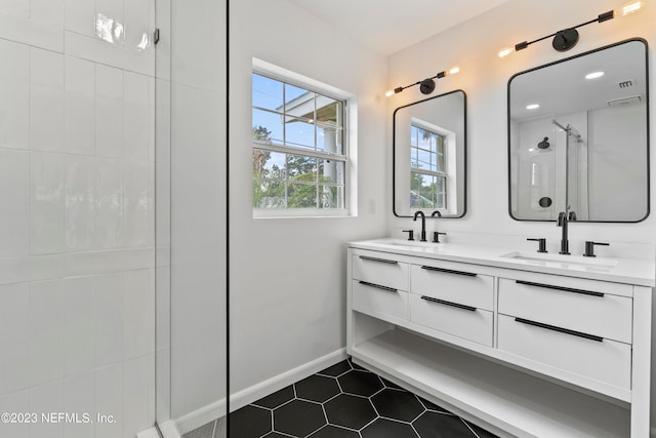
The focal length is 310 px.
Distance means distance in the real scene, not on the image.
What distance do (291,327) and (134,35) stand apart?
5.82 ft

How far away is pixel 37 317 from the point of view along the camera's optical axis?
1.16 metres

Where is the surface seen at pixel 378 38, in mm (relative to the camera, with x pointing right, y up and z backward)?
(397, 1413, -2398)

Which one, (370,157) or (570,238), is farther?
(370,157)

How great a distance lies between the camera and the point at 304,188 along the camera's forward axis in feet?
7.32

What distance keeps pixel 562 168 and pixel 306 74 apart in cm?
169

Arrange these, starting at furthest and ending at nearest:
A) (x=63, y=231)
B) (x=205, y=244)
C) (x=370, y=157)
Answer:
(x=370, y=157), (x=63, y=231), (x=205, y=244)

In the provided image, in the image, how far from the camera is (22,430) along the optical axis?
3.72 ft

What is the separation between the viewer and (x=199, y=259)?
1043 millimetres

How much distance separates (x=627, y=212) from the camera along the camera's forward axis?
1.58 metres

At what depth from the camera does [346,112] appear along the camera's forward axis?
8.14ft

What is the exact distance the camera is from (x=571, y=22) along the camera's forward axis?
5.80 feet

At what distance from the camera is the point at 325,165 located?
2371mm

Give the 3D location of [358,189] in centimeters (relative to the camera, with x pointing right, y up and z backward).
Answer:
(24, 24, -245)

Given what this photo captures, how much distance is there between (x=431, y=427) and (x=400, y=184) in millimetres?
1718

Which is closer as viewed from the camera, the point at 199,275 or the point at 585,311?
the point at 199,275

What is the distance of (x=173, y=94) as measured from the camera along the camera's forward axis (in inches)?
48.0

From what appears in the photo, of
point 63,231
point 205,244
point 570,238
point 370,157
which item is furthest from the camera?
point 370,157

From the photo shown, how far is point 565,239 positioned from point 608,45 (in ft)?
3.48

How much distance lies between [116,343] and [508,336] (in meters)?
1.80

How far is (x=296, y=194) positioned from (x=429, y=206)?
1.06 metres

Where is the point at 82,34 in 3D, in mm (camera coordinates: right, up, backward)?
(-987, 742, -1230)
